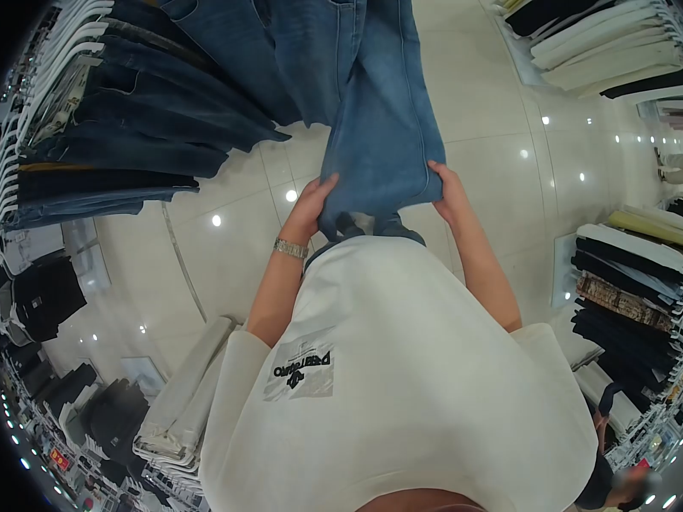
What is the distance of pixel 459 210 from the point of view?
450 mm

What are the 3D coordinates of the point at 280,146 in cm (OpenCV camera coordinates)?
(-35.8, -61.9, 137.5)

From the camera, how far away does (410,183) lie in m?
0.470

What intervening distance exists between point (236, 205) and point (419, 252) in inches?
52.72

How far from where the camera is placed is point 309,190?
1.592 ft

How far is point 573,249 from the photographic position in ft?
4.033

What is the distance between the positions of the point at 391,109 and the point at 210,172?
1017mm

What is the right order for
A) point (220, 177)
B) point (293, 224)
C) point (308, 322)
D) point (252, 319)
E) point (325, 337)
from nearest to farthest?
point (325, 337) < point (308, 322) < point (252, 319) < point (293, 224) < point (220, 177)

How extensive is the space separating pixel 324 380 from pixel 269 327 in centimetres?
22.2

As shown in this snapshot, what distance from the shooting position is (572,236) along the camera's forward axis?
46.71 inches

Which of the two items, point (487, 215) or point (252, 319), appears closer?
point (252, 319)

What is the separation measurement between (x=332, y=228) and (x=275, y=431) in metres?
0.392

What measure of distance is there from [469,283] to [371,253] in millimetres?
214

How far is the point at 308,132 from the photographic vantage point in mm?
1353

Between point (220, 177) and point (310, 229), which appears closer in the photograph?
point (310, 229)

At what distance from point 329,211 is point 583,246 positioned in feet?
5.805

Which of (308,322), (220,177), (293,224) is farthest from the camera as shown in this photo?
(220,177)

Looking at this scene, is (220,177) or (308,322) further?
(220,177)

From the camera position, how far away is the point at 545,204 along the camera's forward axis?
1.367 meters

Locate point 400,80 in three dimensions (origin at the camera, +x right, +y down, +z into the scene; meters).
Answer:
(0.116, -0.370, 0.447)

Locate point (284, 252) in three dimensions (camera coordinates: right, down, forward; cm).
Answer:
(-10.4, -0.5, 46.8)

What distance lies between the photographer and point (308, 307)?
1.168ft

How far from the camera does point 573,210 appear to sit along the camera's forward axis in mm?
1283
